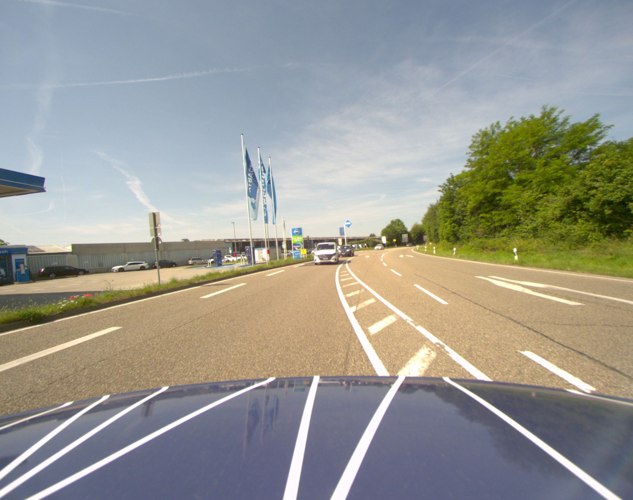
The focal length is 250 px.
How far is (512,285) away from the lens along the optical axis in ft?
30.6

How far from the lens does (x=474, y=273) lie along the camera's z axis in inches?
521

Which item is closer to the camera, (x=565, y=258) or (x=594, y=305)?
(x=594, y=305)

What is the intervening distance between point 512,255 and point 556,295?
45.9 feet

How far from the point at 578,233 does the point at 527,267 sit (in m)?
4.28

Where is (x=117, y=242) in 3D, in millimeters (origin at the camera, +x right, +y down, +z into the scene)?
(-31674, -1120, 40171)

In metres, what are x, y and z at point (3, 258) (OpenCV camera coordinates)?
(-32.59, 0.84, 26.26)

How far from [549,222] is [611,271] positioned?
28.6ft

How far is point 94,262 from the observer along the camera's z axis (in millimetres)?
37967

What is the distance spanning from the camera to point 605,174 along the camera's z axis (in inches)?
507

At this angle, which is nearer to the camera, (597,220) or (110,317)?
(110,317)

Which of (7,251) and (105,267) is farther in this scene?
(105,267)

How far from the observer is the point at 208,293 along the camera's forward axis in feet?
31.7

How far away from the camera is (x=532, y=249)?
17.8m

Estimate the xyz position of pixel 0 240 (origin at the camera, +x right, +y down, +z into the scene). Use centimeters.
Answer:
(-3809, -110, 3046)

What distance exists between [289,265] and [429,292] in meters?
14.8

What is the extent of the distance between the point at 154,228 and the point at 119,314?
4194 mm

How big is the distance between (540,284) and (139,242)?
50701 millimetres

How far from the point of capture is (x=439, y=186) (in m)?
34.1

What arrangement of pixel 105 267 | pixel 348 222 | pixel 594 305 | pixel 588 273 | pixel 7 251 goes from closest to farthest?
1. pixel 594 305
2. pixel 588 273
3. pixel 7 251
4. pixel 105 267
5. pixel 348 222

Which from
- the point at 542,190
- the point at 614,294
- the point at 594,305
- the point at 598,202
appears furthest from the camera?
the point at 542,190

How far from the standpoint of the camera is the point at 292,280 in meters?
12.4

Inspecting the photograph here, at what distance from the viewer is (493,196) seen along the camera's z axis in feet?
84.6
